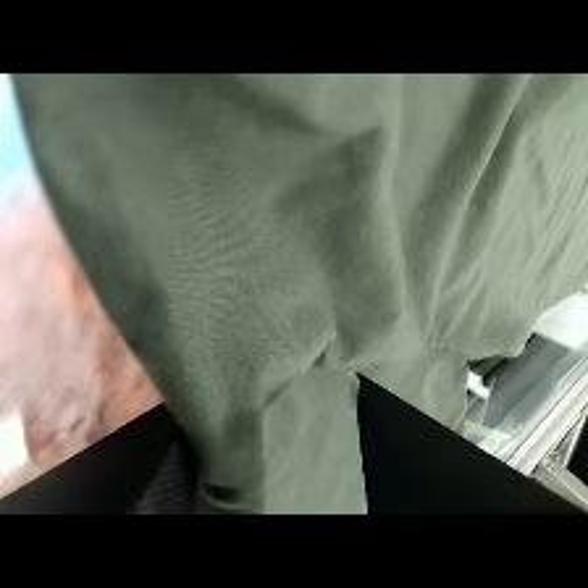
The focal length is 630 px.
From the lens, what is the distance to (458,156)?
0.838 feet

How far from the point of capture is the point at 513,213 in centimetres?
32.6

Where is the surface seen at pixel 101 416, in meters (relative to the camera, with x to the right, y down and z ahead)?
(-0.052, 0.034, 0.188)

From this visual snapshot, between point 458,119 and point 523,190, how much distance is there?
3.58 inches

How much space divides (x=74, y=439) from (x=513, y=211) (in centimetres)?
24.5

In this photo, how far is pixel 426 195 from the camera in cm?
25.5

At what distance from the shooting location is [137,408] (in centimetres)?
19.9

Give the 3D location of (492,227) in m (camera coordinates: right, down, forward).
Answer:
(0.105, -0.037, 0.303)

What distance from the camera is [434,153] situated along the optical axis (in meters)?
0.249

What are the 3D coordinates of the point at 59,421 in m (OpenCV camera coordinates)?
(-0.061, 0.033, 0.178)

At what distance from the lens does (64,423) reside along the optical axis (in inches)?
7.06

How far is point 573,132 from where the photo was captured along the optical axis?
0.337m

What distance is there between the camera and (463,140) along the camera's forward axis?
9.99 inches

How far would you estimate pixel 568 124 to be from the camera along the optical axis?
1.073ft
